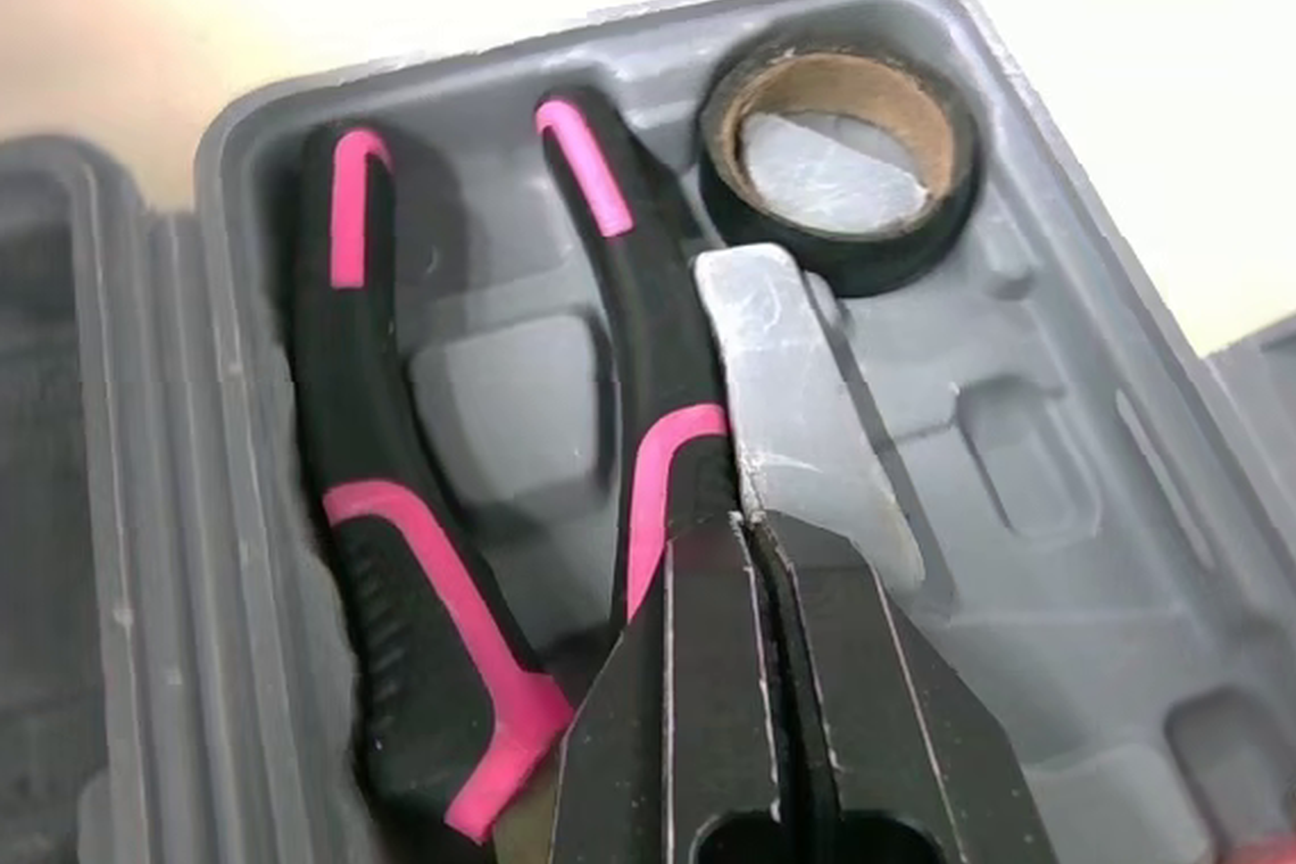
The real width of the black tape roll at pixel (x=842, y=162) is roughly 4.1 centimeters.
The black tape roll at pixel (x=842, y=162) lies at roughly 13.1 centimeters from the camera.
